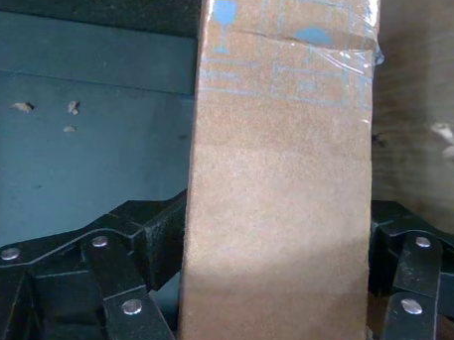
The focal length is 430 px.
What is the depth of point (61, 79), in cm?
31.1
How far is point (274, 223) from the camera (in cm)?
11.9
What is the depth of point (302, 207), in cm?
12.0
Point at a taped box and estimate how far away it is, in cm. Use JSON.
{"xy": [283, 144], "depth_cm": 12.1}
